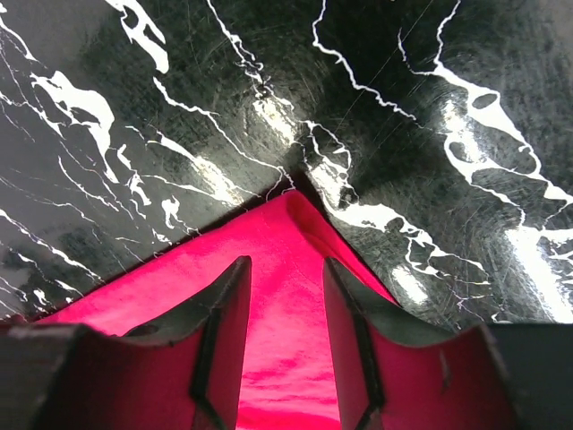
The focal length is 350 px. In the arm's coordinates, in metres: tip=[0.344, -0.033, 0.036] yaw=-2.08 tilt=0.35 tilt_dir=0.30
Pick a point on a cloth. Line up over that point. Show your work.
Cloth: at (287, 384)
Where the gripper would land: (296, 236)
Error right in the image ~ -0.009 m
Error up in the image ~ -0.158 m
Image right, in the arm's axes = (cos(yaw), sin(yaw)) = (cos(-2.08), sin(-2.08)) = (-0.487, -0.873)
Image up, in the arm's axes = (-sin(yaw), cos(yaw)) = (0.873, -0.487)
Move = error right * image right + error up * image up = -0.009 * (-0.487, -0.873) + (-0.158) * (0.873, -0.487) = (-0.134, 0.085) m
Target = tip + move = (0.344, -0.033) + (-0.134, 0.085) = (0.210, 0.052) m
Length of the move = sqrt((-0.134)**2 + 0.085**2) = 0.159 m
Lined up to begin with (within 0.02 m)? 0.159 >= 0.02, so no
